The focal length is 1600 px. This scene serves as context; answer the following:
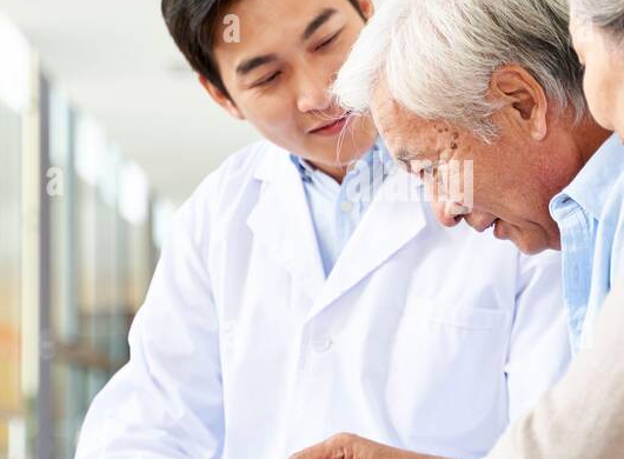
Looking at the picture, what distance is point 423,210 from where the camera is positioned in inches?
91.7

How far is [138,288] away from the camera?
1725 centimetres

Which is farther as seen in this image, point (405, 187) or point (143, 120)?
point (143, 120)

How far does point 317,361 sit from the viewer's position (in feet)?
7.51

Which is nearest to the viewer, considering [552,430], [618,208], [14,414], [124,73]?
[552,430]

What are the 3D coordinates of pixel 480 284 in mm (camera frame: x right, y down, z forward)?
(236, 76, 2230)

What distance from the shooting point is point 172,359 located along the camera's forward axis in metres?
2.45

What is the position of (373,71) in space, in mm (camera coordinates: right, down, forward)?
(80, -204, 2063)

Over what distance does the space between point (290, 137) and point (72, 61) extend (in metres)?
8.45

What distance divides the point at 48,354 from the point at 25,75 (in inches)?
78.3

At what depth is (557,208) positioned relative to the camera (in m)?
1.90

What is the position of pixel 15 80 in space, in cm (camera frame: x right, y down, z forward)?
(-193, -97, 1060)

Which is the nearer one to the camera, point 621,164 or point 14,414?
point 621,164

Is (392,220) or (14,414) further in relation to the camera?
(14,414)

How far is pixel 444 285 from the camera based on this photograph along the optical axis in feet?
7.43

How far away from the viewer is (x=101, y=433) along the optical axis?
2.37 metres

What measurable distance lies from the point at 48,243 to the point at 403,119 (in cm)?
967

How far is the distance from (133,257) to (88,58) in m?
6.25

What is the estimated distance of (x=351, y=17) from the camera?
268 cm

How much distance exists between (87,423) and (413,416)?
0.51 m

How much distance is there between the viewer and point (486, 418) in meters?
2.21

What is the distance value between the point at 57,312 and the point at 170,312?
32.4 ft

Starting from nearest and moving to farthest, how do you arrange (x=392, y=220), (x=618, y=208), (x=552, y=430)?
(x=552, y=430) → (x=618, y=208) → (x=392, y=220)
